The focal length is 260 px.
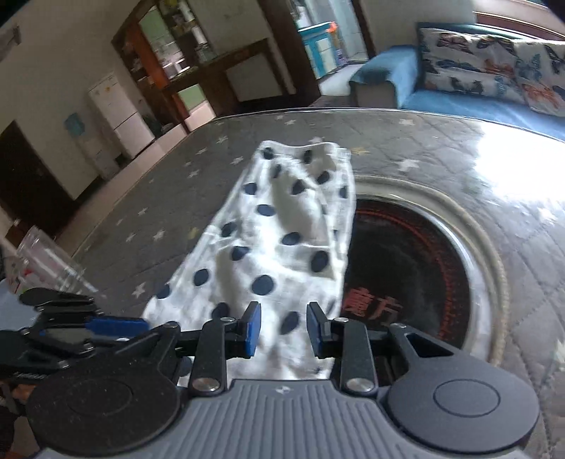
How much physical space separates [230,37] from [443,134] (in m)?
2.599

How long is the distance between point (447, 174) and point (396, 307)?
17.6cm

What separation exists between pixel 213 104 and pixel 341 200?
310.9cm

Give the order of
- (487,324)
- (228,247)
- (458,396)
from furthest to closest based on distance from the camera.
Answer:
1. (228,247)
2. (487,324)
3. (458,396)

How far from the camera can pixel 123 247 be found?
39.4cm

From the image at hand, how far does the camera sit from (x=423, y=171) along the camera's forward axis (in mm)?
268

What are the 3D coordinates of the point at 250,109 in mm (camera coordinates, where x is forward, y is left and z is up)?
(2612, 371, 1518)

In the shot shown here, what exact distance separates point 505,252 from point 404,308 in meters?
0.112

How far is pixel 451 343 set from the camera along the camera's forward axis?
154 millimetres

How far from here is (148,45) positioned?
280.3cm

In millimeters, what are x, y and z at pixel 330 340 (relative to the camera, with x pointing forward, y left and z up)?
(85, -16, -33)

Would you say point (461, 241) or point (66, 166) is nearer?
point (461, 241)

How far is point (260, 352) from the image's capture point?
17.9 cm

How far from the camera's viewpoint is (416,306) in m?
0.183

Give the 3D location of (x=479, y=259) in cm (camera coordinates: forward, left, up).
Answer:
(18.1, -16.9, -1.2)

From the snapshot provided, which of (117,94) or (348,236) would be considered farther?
(117,94)

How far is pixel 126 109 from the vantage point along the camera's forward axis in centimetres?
308.7

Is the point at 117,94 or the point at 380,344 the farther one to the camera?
the point at 117,94

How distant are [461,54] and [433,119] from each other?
123.7 centimetres

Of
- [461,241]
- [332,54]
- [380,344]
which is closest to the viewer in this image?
[380,344]

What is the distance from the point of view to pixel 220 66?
1613 mm

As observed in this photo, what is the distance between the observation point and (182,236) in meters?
0.347

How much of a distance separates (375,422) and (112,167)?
4618 millimetres
